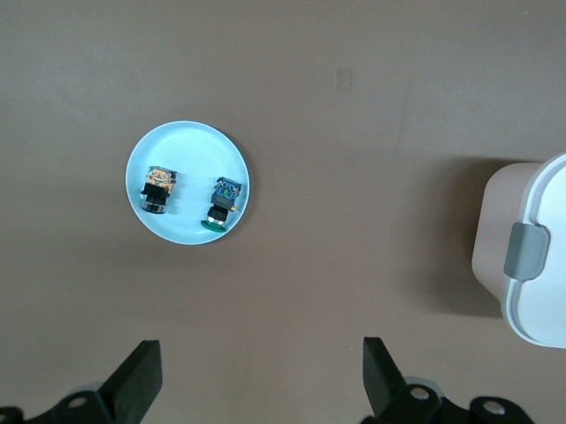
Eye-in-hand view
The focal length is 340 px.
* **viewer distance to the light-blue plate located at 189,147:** 20.2 inches
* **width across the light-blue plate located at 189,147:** 7.2 inches
